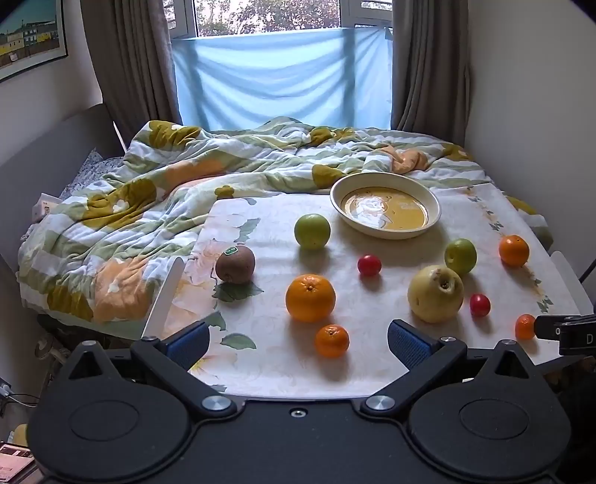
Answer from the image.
Which of the two gets the larger horizontal pixel coordinate, the yellow pomegranate or the small mandarin at (331, 340)?
[A] the small mandarin
[B] the yellow pomegranate
B
Which of the two gets the smaller horizontal pixel coordinate, the small mandarin at (331, 340) or the kiwi?
[A] the small mandarin
[B] the kiwi
B
Moving leftward in the image from the yellow pomegranate, is the gripper heading toward or away from the large orange at (310, 297)?
[A] away from
[B] toward
B
If a grasp were aimed at the exact centre of this view, on which side of the empty plate at (431, 203) would the gripper close, right or left?
[A] right
[B] left
B
If objects in the photo were listed from top to bottom, which of the kiwi or the small mandarin at (331, 340) would come earlier?
[A] the kiwi
[B] the small mandarin
A
